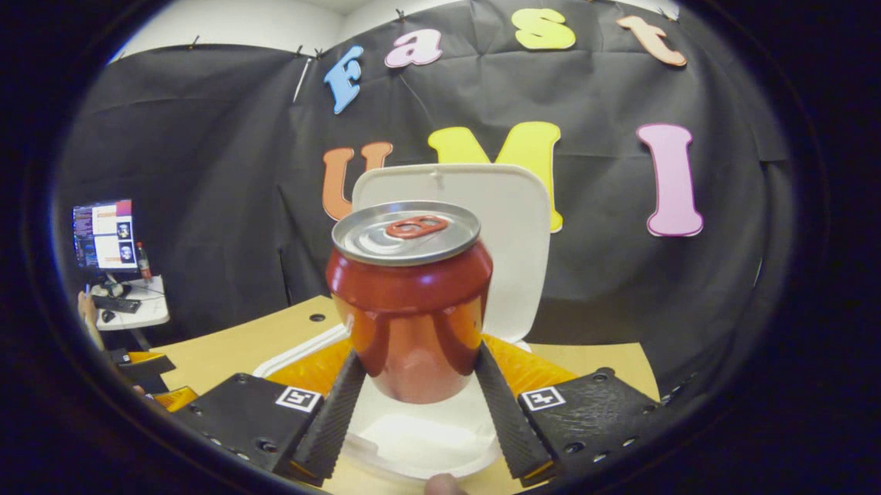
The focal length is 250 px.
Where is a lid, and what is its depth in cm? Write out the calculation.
Position in the image: (408, 233)
Opposite edges: (332, 233), (478, 233)
Apparent size = 478 − 332 = 146 px
Actual size ≈ 5.2 cm
Distance from the camera = focal length × actual size ÷ apparent size = 250 × 5.2 ÷ 146 = 8.9 cm
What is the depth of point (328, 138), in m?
0.86
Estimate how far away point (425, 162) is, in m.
0.66
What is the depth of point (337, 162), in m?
0.83
